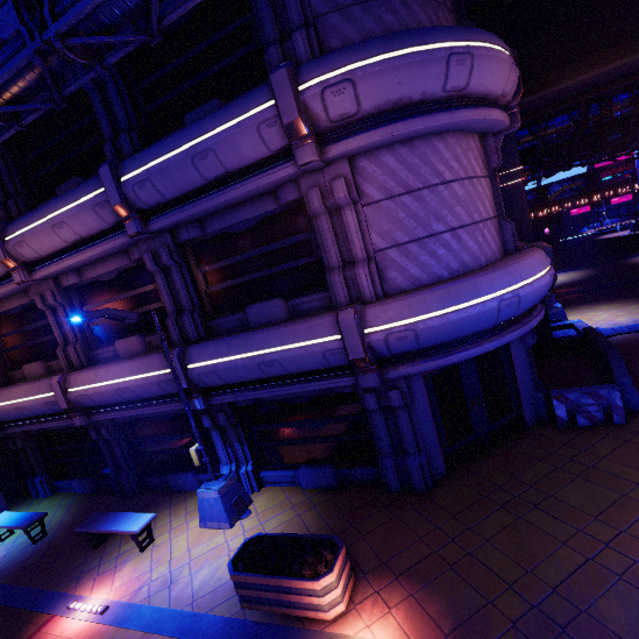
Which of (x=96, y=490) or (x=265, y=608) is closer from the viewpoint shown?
(x=265, y=608)

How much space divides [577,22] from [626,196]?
53.1m

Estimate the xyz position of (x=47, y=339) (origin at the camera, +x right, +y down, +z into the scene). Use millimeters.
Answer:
(-9522, 701, 13292)

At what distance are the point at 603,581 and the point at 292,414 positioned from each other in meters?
7.09

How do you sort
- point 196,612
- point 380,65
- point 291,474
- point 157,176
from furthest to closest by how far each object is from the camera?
point 291,474, point 157,176, point 196,612, point 380,65

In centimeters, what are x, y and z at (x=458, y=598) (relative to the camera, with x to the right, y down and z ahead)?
(225, 453, 589)

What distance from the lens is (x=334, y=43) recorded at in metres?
7.50

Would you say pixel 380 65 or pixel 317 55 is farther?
pixel 317 55

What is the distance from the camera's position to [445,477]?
8935 millimetres

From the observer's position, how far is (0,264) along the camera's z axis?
11.5 m

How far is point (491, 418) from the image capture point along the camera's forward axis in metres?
9.63

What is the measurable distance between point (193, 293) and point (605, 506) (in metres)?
10.2

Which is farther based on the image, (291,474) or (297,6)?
(291,474)

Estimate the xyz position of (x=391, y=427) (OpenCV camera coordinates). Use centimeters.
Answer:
(174, 261, 886)

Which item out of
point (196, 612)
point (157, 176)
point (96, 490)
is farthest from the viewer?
point (96, 490)

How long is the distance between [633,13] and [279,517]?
1794 centimetres

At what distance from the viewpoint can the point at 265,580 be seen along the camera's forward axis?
6446 millimetres

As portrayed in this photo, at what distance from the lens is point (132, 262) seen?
10.9m

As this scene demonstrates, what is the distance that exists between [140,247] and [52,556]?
9.09 meters

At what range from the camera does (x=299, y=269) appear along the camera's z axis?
9153 mm

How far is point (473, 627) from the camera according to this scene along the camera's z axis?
17.7 ft

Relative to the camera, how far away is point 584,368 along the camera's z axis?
12.4 meters

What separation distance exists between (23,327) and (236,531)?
10777 millimetres
